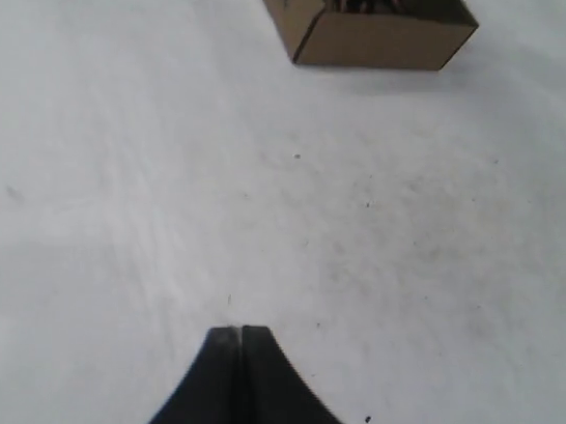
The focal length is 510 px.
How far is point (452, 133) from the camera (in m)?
0.405
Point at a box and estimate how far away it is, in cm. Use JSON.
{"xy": [369, 39], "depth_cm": 39.5}
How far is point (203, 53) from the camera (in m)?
0.365
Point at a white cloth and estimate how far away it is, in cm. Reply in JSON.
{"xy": [89, 203], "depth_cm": 26.9}
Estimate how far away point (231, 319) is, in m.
0.258
